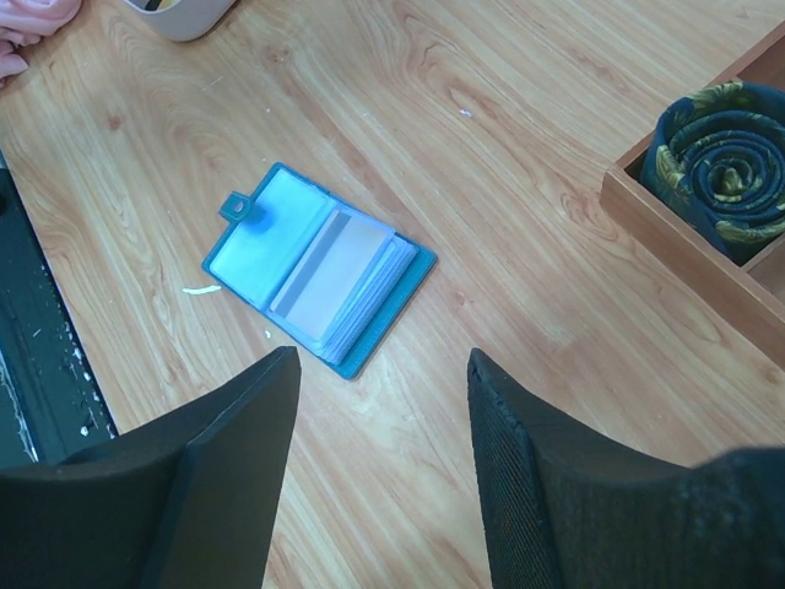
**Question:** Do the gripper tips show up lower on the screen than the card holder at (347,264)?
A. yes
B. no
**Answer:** A

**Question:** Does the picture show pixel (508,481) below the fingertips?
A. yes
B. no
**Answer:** A

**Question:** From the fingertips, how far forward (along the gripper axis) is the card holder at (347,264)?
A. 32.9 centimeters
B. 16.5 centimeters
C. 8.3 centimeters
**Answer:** B

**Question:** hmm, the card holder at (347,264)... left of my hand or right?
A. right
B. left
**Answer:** B

